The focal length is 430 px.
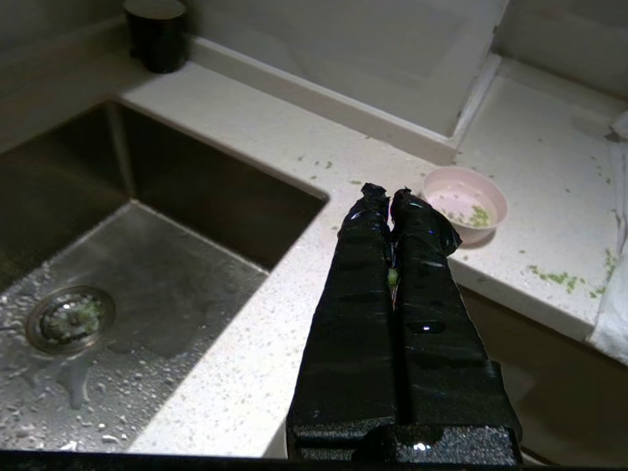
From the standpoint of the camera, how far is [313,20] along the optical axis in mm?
651

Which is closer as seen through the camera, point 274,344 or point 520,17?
point 274,344

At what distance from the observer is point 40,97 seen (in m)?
0.67

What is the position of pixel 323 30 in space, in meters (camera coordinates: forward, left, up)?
(0.653, -0.015, 0.307)

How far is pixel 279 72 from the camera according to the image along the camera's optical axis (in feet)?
2.39

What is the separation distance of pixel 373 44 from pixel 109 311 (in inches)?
22.18

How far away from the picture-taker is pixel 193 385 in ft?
1.31

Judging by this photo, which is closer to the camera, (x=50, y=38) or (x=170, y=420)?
(x=170, y=420)

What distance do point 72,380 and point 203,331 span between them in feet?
0.59

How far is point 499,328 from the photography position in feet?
1.97

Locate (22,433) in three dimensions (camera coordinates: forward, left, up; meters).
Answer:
(0.561, 0.364, -0.248)

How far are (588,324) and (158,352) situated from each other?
58.7cm

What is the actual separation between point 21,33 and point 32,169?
20.2 centimetres

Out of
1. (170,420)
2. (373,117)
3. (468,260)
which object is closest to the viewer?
(170,420)

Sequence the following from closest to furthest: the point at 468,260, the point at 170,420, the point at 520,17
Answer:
the point at 170,420, the point at 468,260, the point at 520,17

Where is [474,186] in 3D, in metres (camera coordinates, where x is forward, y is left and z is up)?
(0.612, -0.233, 0.070)

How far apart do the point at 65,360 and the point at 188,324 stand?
168 mm

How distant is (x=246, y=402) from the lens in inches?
15.53

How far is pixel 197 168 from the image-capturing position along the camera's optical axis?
705 mm

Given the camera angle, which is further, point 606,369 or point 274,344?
point 606,369

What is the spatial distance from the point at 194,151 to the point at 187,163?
3.2 cm

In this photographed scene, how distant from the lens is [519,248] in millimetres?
579

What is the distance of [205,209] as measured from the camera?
754mm
